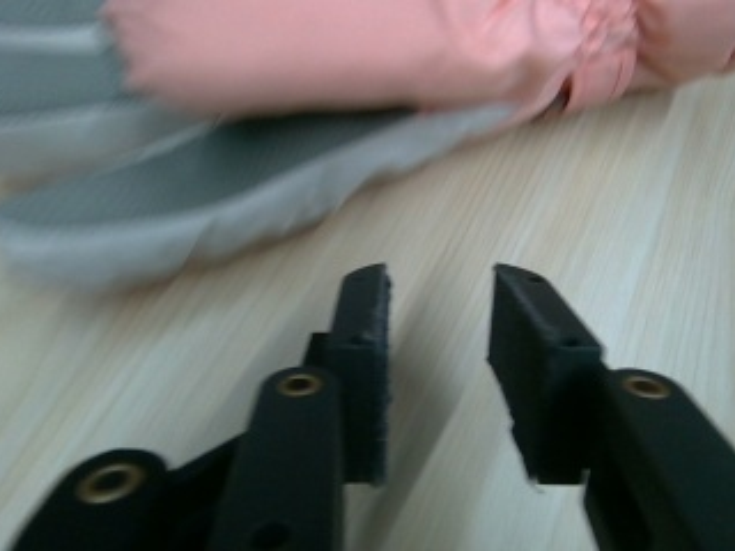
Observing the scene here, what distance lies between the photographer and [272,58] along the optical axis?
0.311 ft

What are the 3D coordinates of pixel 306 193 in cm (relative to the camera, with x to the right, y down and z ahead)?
(-1.5, -2.0, 12.2)

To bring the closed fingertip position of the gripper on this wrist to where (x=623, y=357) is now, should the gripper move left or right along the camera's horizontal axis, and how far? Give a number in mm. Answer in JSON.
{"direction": "right", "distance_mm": 52}

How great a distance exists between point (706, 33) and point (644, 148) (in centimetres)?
3.9

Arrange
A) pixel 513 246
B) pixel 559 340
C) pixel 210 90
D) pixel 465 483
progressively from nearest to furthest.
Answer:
1. pixel 559 340
2. pixel 210 90
3. pixel 465 483
4. pixel 513 246

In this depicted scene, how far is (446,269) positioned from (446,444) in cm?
4.5

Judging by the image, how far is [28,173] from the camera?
13.5cm

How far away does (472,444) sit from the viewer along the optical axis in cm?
11.9

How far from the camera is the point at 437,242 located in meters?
0.14

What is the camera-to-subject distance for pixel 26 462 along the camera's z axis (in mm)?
113

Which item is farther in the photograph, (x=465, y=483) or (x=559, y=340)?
(x=465, y=483)

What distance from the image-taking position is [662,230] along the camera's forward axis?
0.14 metres

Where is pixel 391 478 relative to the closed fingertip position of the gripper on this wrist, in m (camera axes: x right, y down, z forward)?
(-0.011, 0.039, 0.002)

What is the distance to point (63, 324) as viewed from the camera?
0.408 feet

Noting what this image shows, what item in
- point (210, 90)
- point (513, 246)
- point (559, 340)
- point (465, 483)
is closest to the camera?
point (559, 340)

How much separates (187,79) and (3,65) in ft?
0.25

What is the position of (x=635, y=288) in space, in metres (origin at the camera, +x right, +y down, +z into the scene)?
(0.076, 0.004, 0.136)

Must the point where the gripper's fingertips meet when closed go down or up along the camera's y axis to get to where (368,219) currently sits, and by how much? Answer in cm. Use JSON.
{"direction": "up", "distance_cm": 2.3}

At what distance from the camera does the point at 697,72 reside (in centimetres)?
13.5

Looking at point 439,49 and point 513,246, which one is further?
point 513,246

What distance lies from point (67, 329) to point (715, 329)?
170 millimetres

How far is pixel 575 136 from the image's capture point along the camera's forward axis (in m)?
0.15

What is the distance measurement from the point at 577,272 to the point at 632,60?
0.06 meters

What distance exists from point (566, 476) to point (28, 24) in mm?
171

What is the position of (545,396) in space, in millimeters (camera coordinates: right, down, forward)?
(26, 18, 72)

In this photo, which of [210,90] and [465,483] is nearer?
[210,90]

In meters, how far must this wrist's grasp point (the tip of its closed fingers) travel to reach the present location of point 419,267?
0.02
